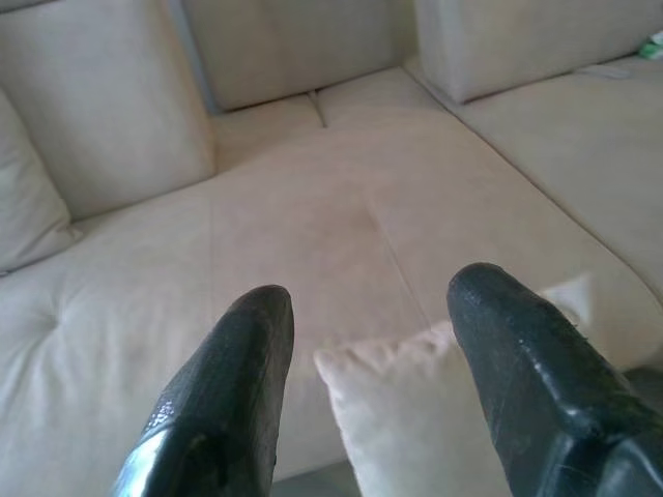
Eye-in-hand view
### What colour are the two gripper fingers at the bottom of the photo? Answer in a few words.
Black or very dark grey.

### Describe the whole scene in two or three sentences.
A gripper with two dark fingers reaches towards a light-coloured sofa with large back cushions. A pale cushion sits between the fingers near the front edge of the seat, and another cushion rests at the far left. A small green and white item is partly visible at the upper right edge.

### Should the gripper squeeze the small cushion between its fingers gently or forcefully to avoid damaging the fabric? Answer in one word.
Gently

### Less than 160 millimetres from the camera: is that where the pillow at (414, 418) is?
No.

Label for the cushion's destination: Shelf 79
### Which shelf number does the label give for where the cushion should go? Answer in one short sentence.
The cushion should go on shelf 79.

